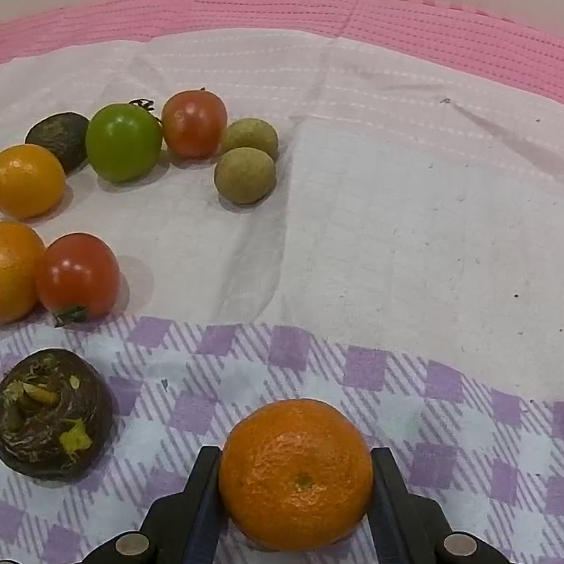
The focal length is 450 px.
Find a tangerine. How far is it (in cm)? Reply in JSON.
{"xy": [296, 473], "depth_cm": 9.7}
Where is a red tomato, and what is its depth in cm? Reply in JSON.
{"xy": [78, 276], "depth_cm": 13.2}
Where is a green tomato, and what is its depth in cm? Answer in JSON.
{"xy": [123, 141], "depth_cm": 16.6}
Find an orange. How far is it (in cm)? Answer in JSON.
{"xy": [0, 271], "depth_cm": 12.9}
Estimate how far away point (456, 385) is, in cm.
13.5
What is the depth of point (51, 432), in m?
0.109
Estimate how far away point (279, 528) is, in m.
0.096
